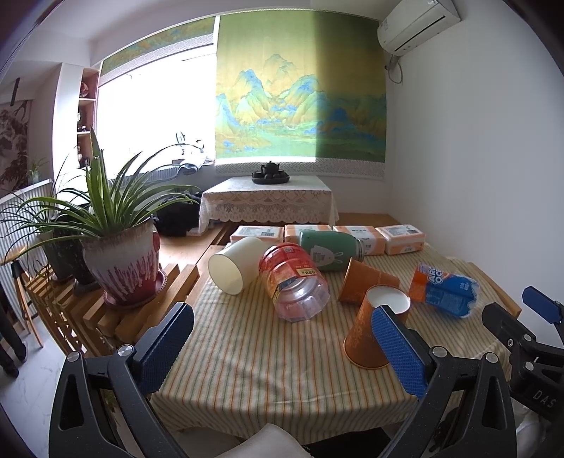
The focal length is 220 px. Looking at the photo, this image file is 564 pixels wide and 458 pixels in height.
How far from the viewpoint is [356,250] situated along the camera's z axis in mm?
390

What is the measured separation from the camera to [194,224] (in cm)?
139.3

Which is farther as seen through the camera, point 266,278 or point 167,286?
point 167,286

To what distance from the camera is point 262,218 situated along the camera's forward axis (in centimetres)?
118.3

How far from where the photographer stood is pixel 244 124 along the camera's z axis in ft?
5.24

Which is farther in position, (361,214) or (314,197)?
(361,214)

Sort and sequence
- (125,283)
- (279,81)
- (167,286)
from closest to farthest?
(125,283)
(167,286)
(279,81)

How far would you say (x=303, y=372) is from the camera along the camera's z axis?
0.708 feet

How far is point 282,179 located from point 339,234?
3.259 ft

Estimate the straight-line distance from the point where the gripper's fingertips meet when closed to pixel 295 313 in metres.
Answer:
0.18

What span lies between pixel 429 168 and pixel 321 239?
1284mm

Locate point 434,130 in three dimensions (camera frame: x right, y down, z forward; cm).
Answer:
(98.0, -71.0, 102.6)

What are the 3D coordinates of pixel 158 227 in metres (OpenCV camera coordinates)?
(-0.915, -0.095, 1.399)

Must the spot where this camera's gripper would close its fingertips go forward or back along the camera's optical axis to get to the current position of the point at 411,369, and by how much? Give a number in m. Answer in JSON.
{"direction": "back", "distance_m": 0.070}

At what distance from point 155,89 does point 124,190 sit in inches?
101.65

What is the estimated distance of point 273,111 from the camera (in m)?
1.55

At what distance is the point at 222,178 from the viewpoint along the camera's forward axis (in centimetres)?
177.2

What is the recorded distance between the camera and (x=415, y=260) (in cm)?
44.6

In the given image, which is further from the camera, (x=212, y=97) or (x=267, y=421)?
(x=212, y=97)

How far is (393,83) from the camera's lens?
4.478ft

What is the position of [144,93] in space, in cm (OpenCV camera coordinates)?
(-171.1, -179.5, 178.4)

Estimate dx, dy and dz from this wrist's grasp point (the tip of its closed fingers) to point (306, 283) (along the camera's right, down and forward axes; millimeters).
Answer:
(29, 21, 143)

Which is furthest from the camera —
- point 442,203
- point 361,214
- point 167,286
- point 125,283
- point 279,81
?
point 361,214

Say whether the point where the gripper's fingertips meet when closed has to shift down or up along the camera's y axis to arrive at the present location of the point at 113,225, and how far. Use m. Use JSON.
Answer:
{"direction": "up", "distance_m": 0.059}

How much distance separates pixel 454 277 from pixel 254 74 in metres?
1.90

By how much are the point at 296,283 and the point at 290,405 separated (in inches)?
5.82

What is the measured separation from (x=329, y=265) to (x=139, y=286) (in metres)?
0.35
